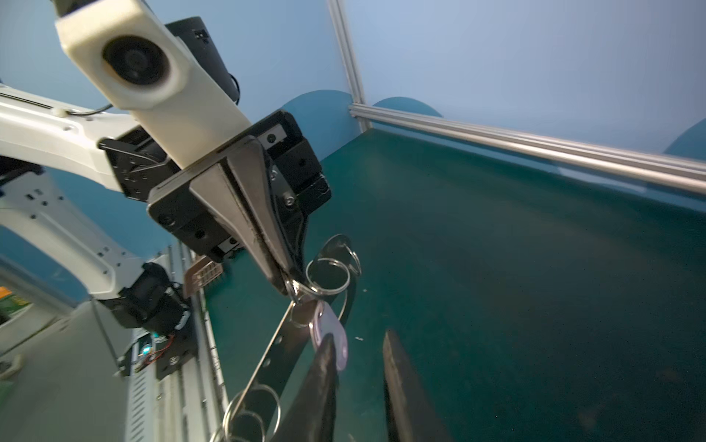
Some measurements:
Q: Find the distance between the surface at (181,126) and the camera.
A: 5.5 in.
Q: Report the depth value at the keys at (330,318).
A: 4.8 in.
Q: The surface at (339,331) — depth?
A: 5.0 in.
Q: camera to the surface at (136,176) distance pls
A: 9.3 in.
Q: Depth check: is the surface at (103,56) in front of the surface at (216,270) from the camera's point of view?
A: Yep.
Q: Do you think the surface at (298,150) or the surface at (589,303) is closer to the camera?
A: The surface at (298,150).
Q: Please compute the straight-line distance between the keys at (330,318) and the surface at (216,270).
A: 22.7 in.
